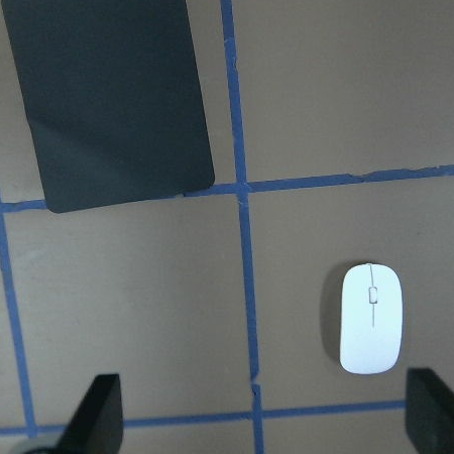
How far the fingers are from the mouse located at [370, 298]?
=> 317 mm
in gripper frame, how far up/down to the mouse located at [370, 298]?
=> down 52 mm
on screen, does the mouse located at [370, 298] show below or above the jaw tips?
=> above
